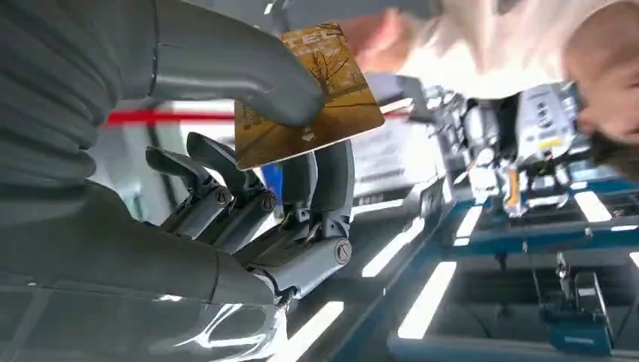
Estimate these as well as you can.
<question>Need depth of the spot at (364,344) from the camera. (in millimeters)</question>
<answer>2821 mm</answer>
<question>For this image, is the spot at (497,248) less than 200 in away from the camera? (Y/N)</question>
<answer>Y</answer>
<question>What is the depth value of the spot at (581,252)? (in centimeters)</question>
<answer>334.4 cm</answer>
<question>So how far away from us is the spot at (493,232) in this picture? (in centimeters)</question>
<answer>407.1 cm</answer>
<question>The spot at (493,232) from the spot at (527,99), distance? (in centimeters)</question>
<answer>288.0 cm</answer>
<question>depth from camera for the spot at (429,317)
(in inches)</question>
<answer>110.6 in</answer>
